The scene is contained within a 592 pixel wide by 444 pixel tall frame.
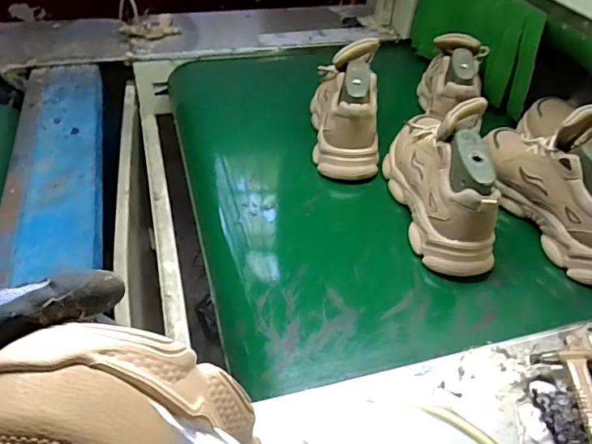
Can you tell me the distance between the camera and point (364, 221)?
69.3cm

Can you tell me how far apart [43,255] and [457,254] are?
517 millimetres

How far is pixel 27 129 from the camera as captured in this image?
2.689 feet

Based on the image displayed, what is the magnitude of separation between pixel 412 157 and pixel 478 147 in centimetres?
11.8

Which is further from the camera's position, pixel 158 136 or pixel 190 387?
pixel 158 136

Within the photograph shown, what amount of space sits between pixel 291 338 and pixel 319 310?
4.9cm

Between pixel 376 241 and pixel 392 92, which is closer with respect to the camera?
pixel 376 241

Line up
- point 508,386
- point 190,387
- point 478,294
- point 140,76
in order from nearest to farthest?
point 190,387 < point 508,386 < point 478,294 < point 140,76

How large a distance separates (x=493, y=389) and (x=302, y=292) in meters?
0.231

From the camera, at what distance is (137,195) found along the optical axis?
841 millimetres

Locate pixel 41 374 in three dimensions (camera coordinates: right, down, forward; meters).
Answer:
(-0.088, 0.053, 0.168)

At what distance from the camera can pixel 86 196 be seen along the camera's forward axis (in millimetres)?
697

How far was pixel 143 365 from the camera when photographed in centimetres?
18.5

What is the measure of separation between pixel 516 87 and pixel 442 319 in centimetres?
50.9

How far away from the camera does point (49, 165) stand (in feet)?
2.461

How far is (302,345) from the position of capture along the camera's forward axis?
1.734ft

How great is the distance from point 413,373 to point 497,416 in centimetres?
8.6

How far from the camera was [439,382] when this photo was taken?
48.5 cm

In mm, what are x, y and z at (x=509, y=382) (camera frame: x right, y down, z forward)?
(216, 163, 491)

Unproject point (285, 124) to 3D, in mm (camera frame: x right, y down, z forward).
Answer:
(-19, -183, 906)

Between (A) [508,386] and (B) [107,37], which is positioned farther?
(B) [107,37]

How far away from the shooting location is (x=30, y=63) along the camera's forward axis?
98.4 cm

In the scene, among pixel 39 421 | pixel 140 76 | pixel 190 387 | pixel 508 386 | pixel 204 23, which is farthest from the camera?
pixel 204 23
